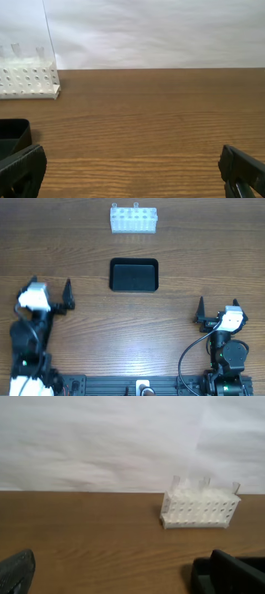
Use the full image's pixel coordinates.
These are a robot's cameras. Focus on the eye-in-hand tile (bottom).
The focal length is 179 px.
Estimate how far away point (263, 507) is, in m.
0.585
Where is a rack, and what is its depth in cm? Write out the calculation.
Position in the image: (200, 508)
Opposite edges: (163, 501), (237, 505)
Span in the image = √((237 - 163)² + (505 - 501)²) = 74 px
Real span ≈ 18.4 cm
Depth = focal length × real span / span in the image = 179 × 18.4 / 74 = 44.5 cm
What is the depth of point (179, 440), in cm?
54.1
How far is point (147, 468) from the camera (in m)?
0.583
